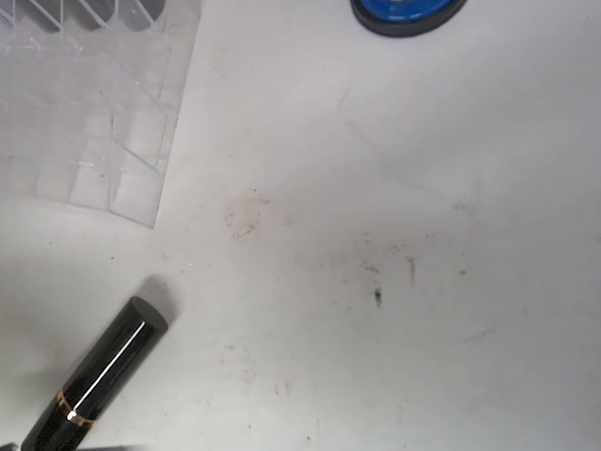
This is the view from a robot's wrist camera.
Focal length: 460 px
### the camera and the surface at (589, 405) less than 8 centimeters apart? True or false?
False.

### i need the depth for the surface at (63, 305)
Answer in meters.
0.194 meters.

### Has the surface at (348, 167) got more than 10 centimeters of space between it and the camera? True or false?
True.

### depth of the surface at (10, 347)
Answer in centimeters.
19.4 centimeters.

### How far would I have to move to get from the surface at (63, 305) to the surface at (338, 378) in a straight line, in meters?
0.125 meters.

